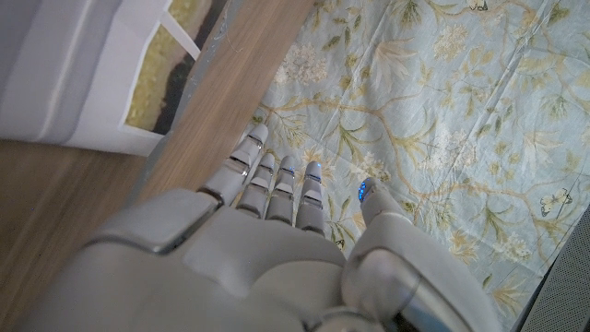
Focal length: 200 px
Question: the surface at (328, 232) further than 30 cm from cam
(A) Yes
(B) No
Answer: A

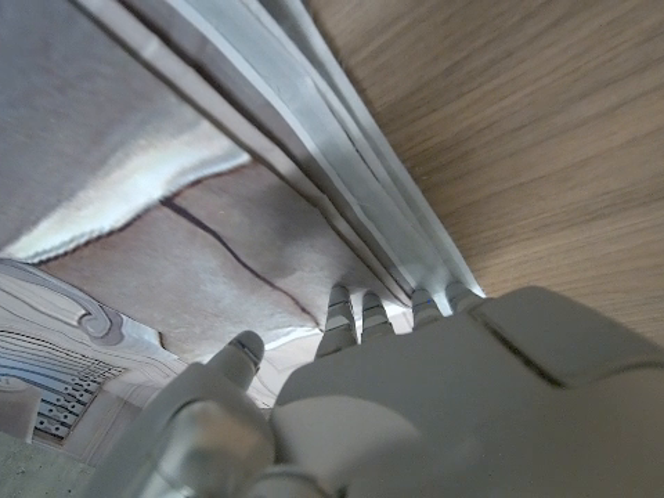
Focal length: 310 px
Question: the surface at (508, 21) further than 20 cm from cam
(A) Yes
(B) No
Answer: B

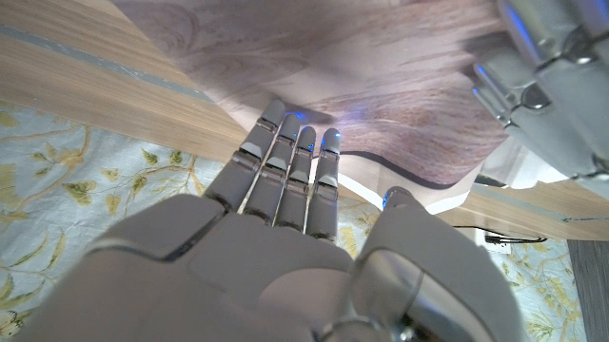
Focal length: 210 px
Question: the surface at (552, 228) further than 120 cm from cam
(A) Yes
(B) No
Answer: B

